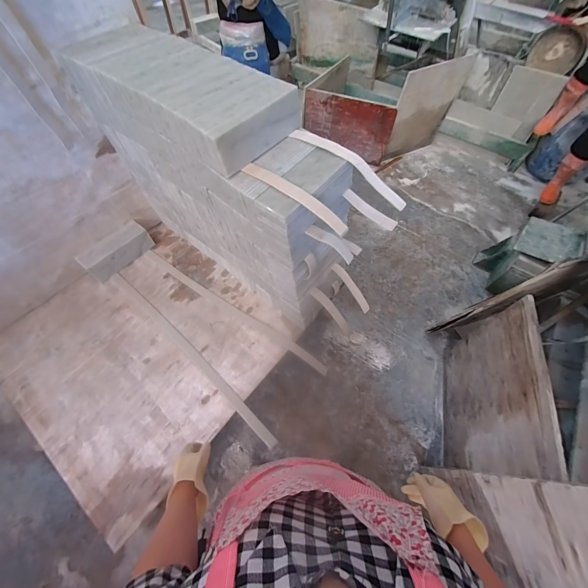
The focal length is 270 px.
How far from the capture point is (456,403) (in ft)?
3.793

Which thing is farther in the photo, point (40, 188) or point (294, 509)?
point (40, 188)

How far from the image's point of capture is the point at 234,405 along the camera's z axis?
1.010 metres

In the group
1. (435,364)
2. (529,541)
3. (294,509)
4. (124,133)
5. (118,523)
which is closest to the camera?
(294,509)

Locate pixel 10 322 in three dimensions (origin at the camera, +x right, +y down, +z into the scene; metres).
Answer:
(-1.217, 0.124, 1.172)

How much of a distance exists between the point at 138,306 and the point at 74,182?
56.1 centimetres

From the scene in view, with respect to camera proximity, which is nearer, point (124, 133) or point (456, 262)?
point (124, 133)

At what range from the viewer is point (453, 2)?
5.095 feet

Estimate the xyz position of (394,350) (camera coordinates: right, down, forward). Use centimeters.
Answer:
(51.5, 29.2, 140.3)

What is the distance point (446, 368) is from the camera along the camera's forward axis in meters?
1.323

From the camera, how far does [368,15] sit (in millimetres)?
1663

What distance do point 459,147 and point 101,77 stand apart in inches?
93.01

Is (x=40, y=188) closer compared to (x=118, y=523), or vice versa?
(x=118, y=523)

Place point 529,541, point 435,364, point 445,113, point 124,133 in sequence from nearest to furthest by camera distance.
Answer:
point 529,541, point 124,133, point 435,364, point 445,113

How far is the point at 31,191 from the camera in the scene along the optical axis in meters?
1.049

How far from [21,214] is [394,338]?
1.716 meters

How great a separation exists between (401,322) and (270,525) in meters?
1.393

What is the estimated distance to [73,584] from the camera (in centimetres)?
94.8

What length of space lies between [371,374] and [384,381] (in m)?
0.072

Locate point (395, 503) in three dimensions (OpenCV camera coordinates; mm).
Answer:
(97, 202, 263)

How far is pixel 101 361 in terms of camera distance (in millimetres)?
1104

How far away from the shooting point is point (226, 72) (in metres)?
0.792

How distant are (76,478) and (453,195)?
2484mm
